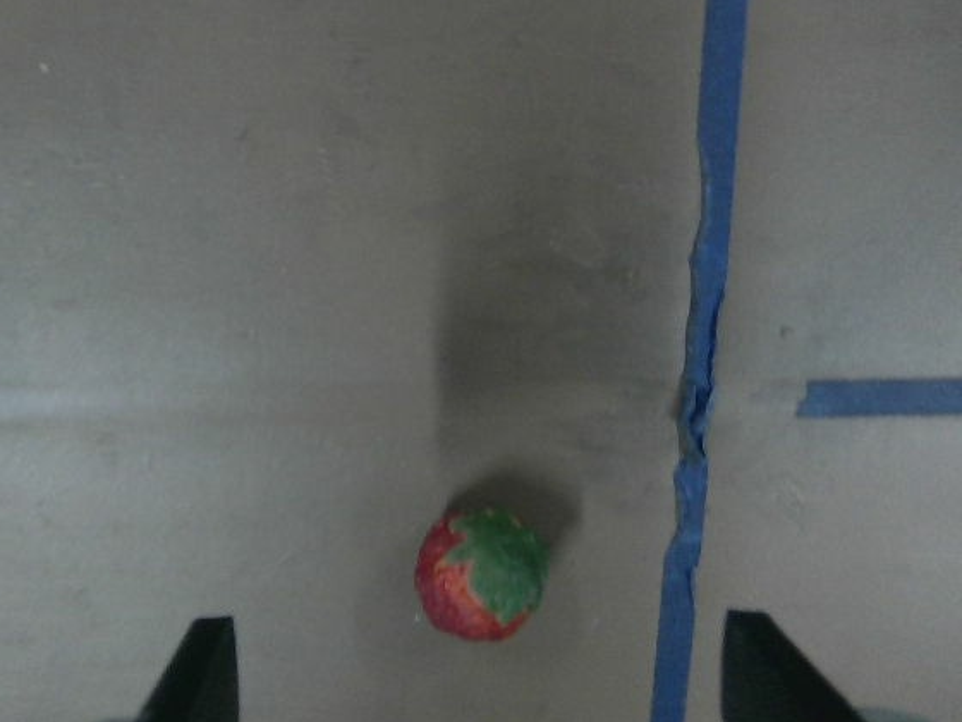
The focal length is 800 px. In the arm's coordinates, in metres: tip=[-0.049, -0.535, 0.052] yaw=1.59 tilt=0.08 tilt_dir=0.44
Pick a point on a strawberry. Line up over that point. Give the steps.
Strawberry: pixel (483, 566)
Where the gripper would land: (464, 573)
Offset right in the image ≈ 0.004 m
Offset up in the image ≈ 0.002 m
Image right, in the arm's axes = (cos(yaw), sin(yaw)) = (cos(1.59), sin(1.59)) = (-0.019, 1.000)
Image up, in the arm's axes = (-sin(yaw), cos(yaw)) = (-1.000, -0.019)
Move = offset right × image right + offset up × image up = 0.004 × (-0.019, 1.000) + 0.002 × (-1.000, -0.019) = (-0.002, 0.004) m
Goal = tip + move = (-0.049, -0.535) + (-0.002, 0.004) = (-0.051, -0.531) m
Distance to move = √((-0.002)² + 0.004²) = 0.004 m
Lined up before the move (within 0.02 m)? 0.004 < 0.02, so yes
